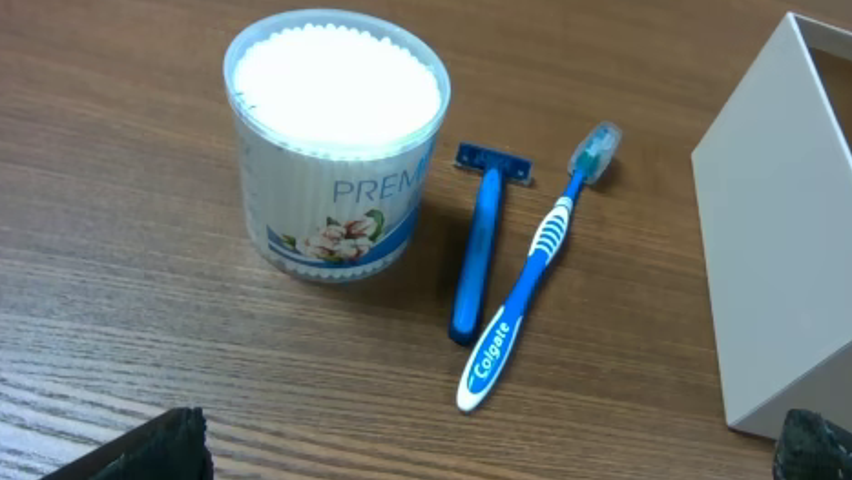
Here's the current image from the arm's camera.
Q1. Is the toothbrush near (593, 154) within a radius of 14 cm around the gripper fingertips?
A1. nope

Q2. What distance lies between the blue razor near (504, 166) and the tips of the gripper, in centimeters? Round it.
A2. 23 cm

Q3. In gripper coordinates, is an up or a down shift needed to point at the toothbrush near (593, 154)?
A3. down

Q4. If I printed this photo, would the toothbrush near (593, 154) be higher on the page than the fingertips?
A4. yep

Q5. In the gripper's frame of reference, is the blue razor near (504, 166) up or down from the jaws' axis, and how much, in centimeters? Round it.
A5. down by 4 cm

